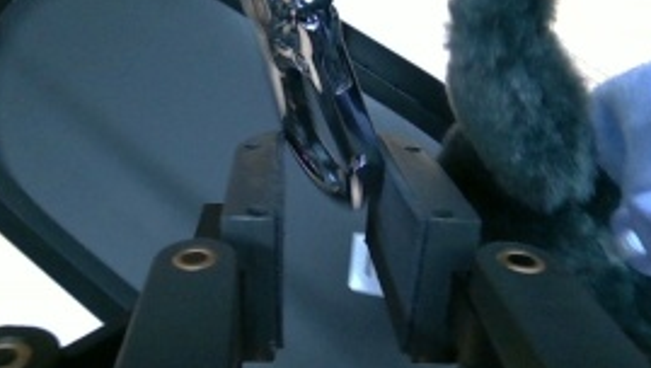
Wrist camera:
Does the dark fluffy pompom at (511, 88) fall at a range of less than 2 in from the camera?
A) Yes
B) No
B
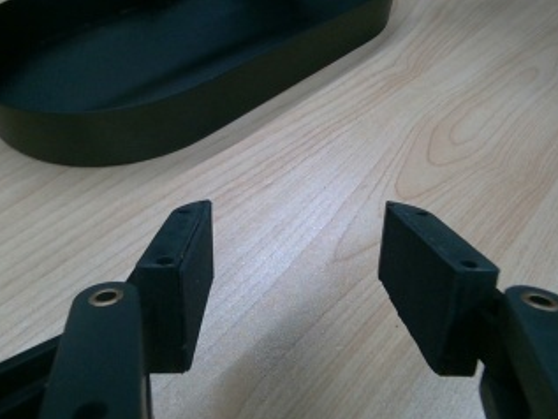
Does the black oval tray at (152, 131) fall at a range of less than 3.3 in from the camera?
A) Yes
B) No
B
